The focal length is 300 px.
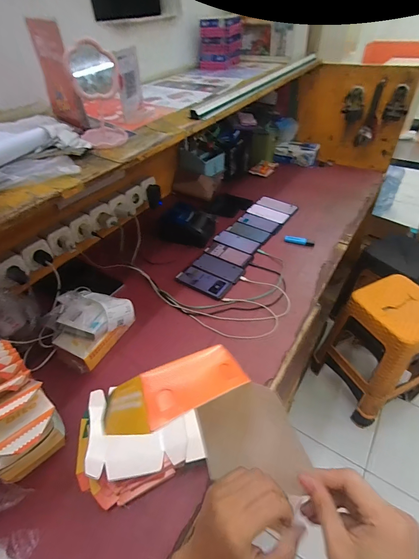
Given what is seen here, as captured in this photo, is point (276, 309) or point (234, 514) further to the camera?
point (276, 309)

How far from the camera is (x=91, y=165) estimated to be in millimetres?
623

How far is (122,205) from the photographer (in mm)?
1150

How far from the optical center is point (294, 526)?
253 mm

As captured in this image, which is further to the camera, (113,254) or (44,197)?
(113,254)

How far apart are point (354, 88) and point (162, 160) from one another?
0.925m

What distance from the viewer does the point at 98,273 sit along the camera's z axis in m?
1.076

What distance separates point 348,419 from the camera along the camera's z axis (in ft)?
4.605

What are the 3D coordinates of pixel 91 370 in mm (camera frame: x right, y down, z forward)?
(-292, 224, 745)

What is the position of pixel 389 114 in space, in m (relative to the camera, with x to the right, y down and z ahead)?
(0.796, -0.732, 1.332)

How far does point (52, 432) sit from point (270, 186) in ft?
4.321

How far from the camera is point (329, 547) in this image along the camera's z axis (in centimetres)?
22.6

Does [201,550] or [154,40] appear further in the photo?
[154,40]

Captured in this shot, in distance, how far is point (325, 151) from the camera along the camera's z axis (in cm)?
158.8

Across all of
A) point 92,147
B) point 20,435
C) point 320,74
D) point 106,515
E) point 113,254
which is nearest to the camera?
point 20,435

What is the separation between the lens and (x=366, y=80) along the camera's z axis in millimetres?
1300

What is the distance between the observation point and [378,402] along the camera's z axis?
1251 millimetres

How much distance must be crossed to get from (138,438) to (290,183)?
4.262 ft

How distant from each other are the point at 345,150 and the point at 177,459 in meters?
1.568

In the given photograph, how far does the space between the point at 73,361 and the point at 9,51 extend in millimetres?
856

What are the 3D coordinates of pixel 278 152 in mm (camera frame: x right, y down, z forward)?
(368, -680, 1617)

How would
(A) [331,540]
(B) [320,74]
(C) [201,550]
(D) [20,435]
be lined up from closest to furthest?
(A) [331,540] < (C) [201,550] < (D) [20,435] < (B) [320,74]

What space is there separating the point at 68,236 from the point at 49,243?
0.065 metres
